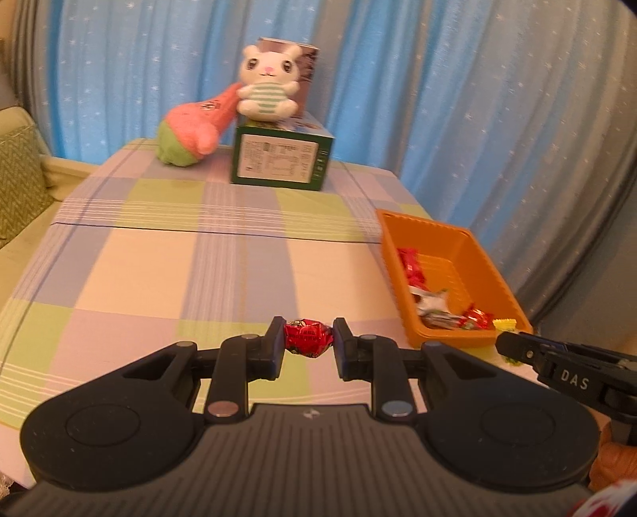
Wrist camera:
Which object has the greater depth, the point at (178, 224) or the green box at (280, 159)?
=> The green box at (280, 159).
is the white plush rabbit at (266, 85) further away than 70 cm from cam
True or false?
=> False.
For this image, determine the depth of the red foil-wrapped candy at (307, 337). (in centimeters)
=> Approx. 13 cm.
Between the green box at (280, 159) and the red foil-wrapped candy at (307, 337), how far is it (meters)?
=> Approx. 0.52 m.
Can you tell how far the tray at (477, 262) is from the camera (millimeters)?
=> Approx. 484 mm.
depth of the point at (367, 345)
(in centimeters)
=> Approx. 10 cm.
